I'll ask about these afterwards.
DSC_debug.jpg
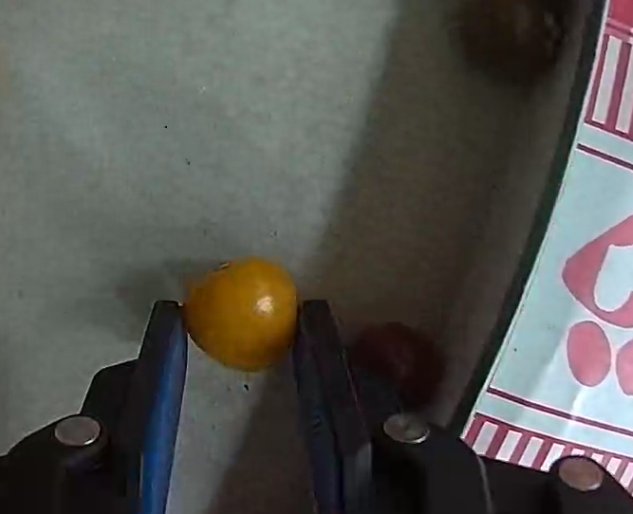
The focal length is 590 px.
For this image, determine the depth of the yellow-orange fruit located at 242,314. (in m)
Approximately 0.111 meters.
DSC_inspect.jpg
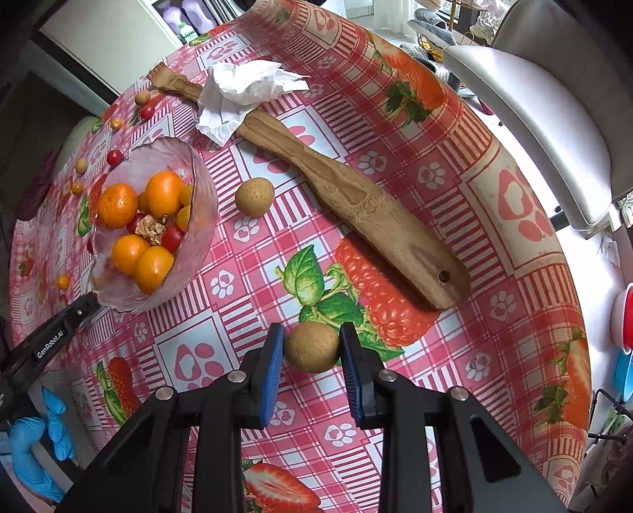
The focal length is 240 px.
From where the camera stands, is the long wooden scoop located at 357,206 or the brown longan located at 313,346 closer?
The brown longan is nearer.
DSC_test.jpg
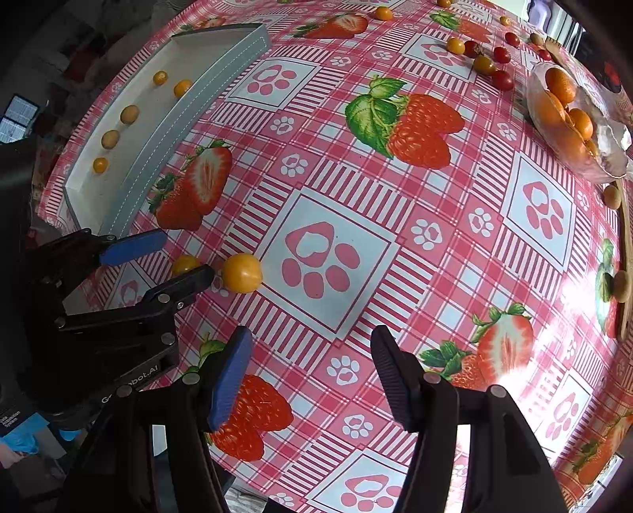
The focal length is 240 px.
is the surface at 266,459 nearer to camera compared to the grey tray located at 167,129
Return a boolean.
true
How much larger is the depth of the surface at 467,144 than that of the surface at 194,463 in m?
That's about 0.090 meters.
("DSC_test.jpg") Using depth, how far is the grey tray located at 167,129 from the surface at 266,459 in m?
Around 0.279 meters, point to point.
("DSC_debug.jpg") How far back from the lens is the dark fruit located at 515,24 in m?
Somewhere near 0.113 meters.
